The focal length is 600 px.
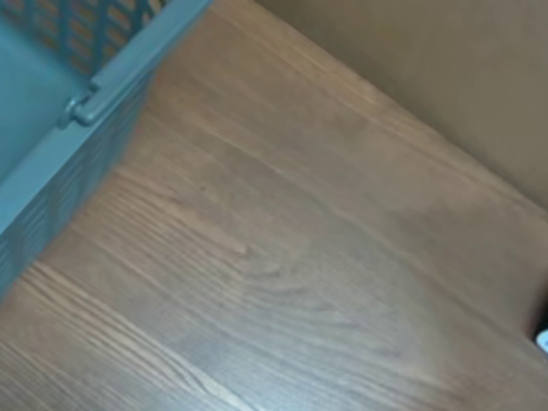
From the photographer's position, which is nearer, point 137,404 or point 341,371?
point 137,404

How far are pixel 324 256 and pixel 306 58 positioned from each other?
9.10 inches

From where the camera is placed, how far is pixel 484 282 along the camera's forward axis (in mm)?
650

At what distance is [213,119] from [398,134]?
0.21 meters

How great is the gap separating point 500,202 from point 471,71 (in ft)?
0.53

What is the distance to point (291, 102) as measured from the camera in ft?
2.16

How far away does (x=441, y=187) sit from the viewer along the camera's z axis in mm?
677

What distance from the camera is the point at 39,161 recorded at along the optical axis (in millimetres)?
290

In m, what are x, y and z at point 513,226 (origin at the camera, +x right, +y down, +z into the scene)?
(0.276, 0.025, 0.686)

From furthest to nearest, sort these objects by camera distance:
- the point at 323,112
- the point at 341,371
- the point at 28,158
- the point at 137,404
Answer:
the point at 323,112, the point at 341,371, the point at 137,404, the point at 28,158

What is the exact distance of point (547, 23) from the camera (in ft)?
1.77

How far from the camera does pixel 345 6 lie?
2.150ft

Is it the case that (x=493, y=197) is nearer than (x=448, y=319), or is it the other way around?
(x=448, y=319)

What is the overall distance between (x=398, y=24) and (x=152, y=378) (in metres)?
0.43

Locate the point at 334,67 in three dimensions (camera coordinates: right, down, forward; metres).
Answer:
(0.069, -0.156, 0.692)

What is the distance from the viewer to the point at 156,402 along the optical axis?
0.51 m

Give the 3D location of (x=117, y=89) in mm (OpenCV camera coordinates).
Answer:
(-76, -56, 297)

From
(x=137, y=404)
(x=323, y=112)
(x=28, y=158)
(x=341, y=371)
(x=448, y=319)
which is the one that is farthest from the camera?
(x=323, y=112)

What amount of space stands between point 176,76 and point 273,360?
0.998 ft

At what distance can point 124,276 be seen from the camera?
1.788 ft

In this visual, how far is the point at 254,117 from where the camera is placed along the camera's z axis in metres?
0.64

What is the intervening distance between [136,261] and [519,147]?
0.43 m
